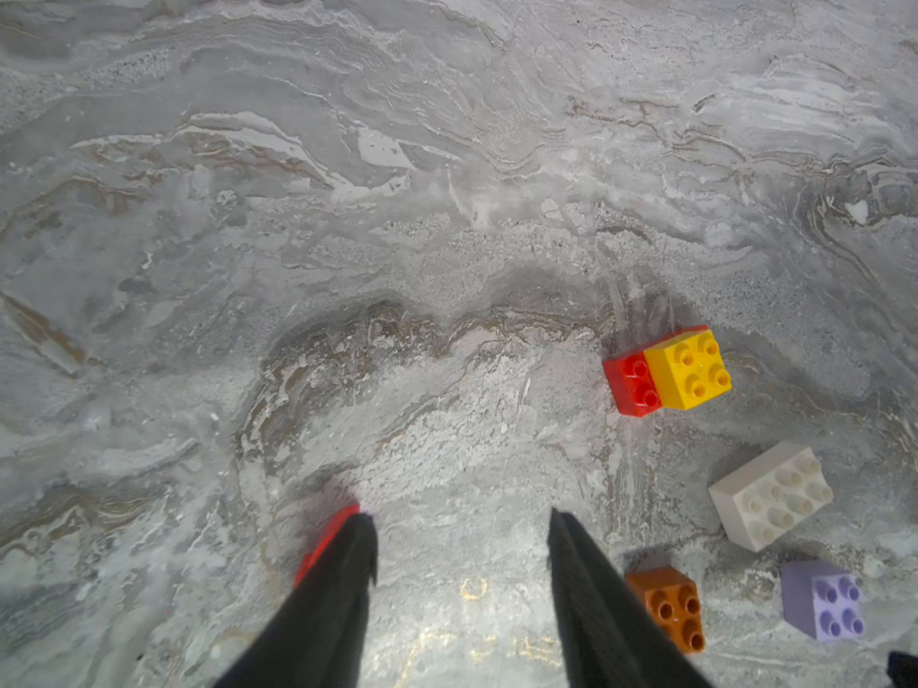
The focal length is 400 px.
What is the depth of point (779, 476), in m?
0.235
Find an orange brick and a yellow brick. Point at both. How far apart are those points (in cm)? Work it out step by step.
Orange brick: pixel (665, 590), depth ~ 21.3 cm
Yellow brick: pixel (684, 361), depth ~ 21.6 cm
Gap across the image ~ 11.4 cm
Depth gap = 21.6 - 21.3 = 0.3 cm
Straight-line distance = sqrt(gap across the image**2 + depth gap**2) = sqrt(11.4**2 + 0.3**2) = 11.4 cm
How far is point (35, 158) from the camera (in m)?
0.199
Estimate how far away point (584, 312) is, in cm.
24.6
